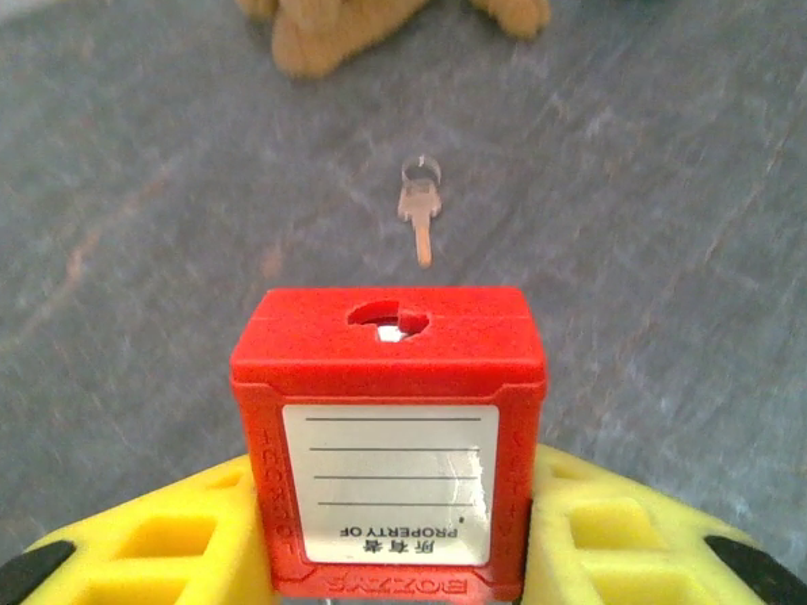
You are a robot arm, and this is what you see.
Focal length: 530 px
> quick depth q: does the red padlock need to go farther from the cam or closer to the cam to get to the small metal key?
farther
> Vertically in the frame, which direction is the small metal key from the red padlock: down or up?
up
